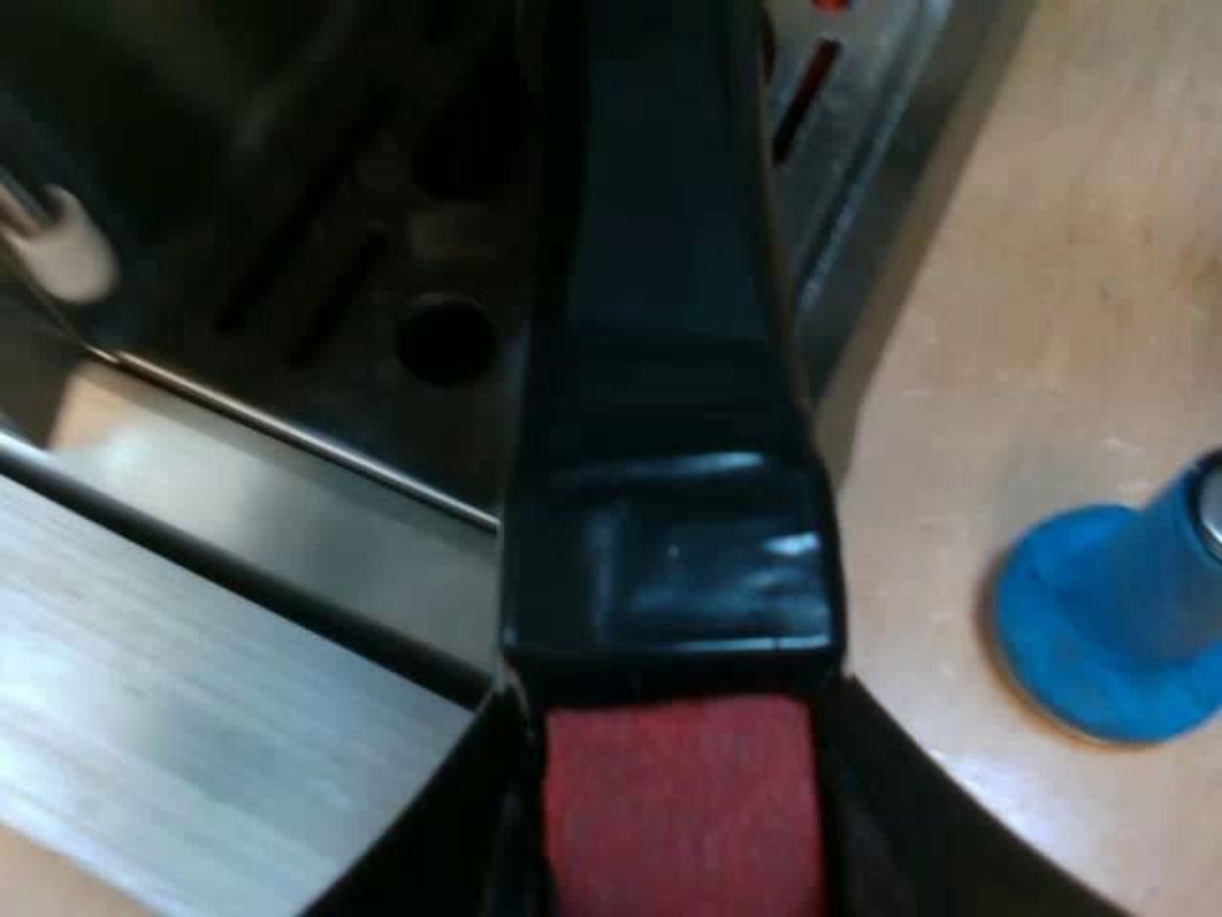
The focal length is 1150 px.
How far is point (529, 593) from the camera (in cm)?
8.3
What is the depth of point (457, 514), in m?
0.203
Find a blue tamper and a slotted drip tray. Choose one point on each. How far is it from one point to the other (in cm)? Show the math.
Blue tamper: pixel (1117, 621), depth ≈ 22.1 cm
Slotted drip tray: pixel (382, 287), depth ≈ 22.1 cm
Offset across the image ≈ 15.4 cm
Depth offset = 22.1 − 22.1 = 0.0 cm
Distance = √(offset across the image² + depth offset²) = √(15.4² + 0.0²) = 15.4 cm
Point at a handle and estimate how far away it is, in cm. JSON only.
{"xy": [659, 344], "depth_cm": 9.4}
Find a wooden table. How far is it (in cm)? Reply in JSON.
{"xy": [1032, 287], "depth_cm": 28.6}
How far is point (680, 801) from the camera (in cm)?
8.0
